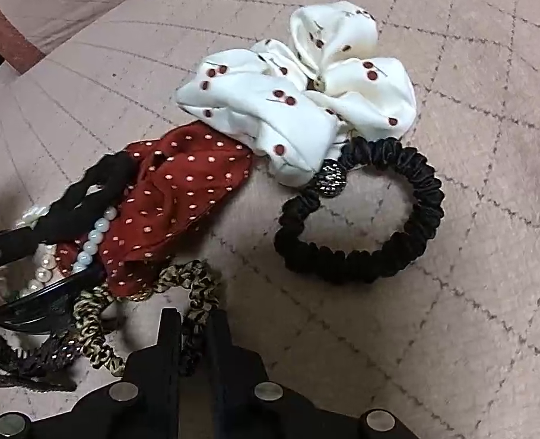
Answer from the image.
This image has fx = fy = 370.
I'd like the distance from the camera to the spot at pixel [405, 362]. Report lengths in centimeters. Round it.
The depth is 10 cm.
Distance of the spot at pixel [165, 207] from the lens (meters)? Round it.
I'd estimate 0.12 m.
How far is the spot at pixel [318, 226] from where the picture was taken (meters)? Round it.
Roughly 0.13 m from the viewpoint.
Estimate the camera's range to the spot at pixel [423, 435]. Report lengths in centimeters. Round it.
Depth: 9 cm.
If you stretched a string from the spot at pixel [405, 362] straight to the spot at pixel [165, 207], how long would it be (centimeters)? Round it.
The distance is about 9 cm.
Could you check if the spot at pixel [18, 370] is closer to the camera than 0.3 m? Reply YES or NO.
YES
